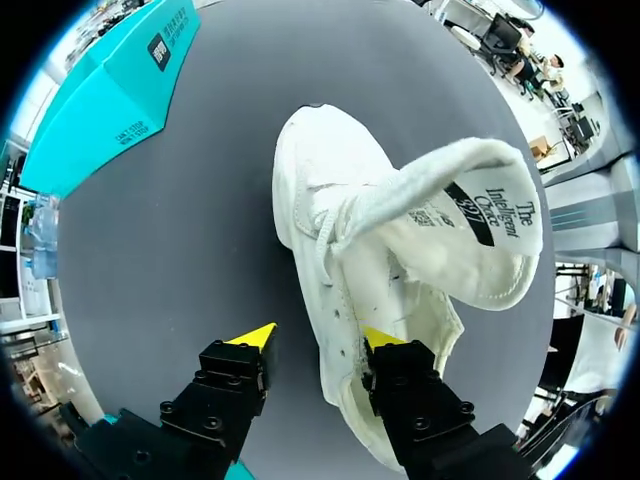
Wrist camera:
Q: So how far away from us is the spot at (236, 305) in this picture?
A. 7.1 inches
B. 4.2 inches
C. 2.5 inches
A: A.
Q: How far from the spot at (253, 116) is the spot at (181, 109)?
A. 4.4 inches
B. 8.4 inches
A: A.
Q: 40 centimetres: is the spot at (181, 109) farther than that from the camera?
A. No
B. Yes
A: A.
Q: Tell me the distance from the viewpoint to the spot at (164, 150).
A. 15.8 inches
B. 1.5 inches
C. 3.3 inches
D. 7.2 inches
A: D.
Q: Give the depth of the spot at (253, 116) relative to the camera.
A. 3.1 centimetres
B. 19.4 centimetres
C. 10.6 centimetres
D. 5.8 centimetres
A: B.
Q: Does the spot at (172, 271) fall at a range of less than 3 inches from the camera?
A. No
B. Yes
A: A.
